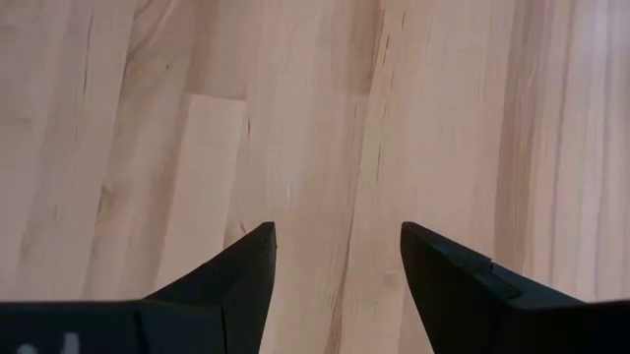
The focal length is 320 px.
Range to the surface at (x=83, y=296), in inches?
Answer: 8.8 in.
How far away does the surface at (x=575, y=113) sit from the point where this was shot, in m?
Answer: 0.263 m.
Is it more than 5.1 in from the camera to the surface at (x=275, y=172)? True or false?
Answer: True.
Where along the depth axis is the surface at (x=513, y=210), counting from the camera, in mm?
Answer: 254 mm.
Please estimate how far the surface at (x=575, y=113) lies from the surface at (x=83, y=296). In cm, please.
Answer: 40.5 cm.
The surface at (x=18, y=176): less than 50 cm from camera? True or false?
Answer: True.
